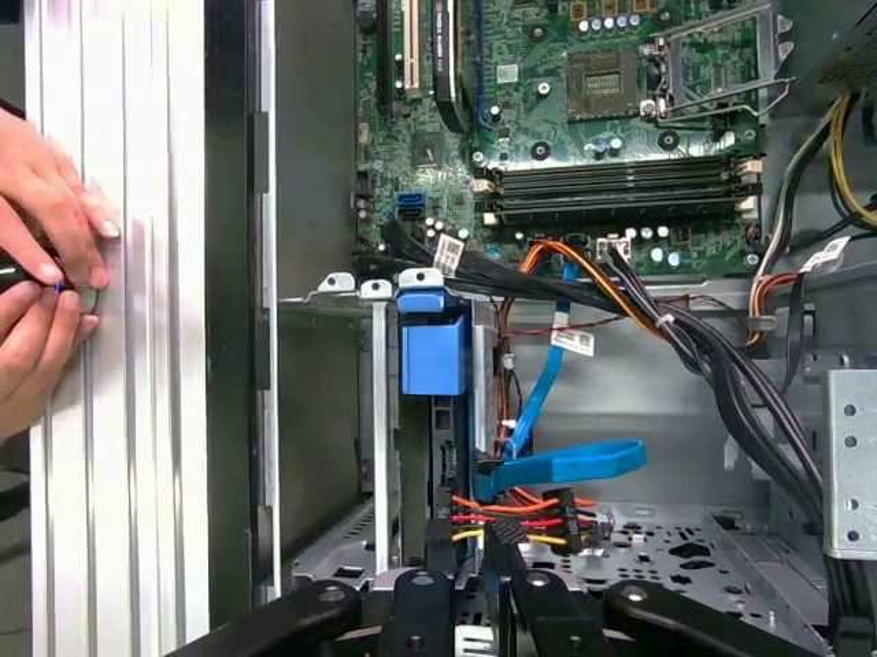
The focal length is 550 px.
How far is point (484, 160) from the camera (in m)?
0.348
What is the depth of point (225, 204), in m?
0.209
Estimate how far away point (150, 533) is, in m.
0.418
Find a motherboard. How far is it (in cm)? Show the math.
Position in the image: (603, 110)
Edge pixels: (358, 138), (761, 138)
Apparent size = 761 − 358 = 403 px
Real size ≈ 24.7 cm
Distance = focal length × real size ÷ apparent size = 550 × 24.7 ÷ 403 = 33.7 cm
